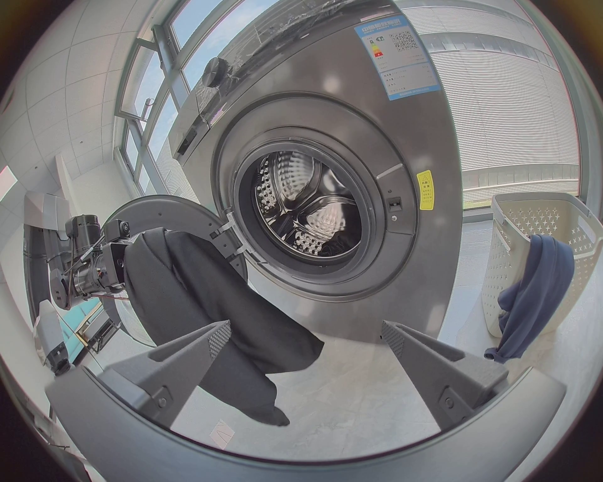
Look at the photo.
**Question:** Where along the depth axis is the point at (446, 218), counting from the camera?
**Answer:** 18.0 centimeters

**Question:** Let me know the depth of the point at (299, 191).
**Answer:** 60.9 centimeters

**Question:** From where the camera stands, is the point at (308, 323) or the point at (301, 210) closer?
**Answer:** the point at (308, 323)

